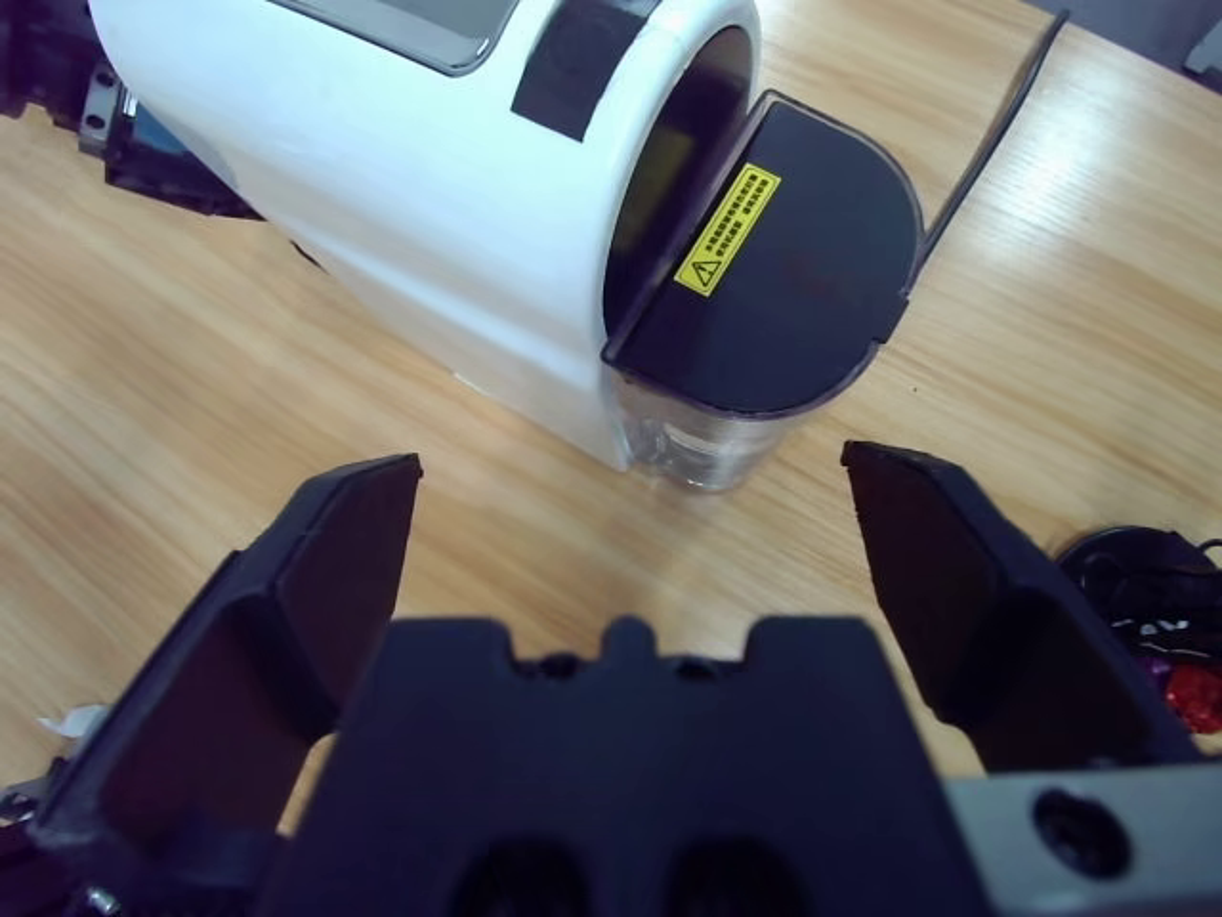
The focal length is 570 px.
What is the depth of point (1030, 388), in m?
0.33
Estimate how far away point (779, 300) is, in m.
0.17
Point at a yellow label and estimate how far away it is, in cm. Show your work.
Pixel: (753, 190)
Endpoints: (691, 288), (764, 171)
Size in the image = √((764 - 691)² + (288 - 171)²) = 138 px
True size ≈ 4.5 cm
Depth = focal length × true size / size in the image = 570 × 4.5 / 138 = 18.6 cm
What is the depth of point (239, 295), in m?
0.38
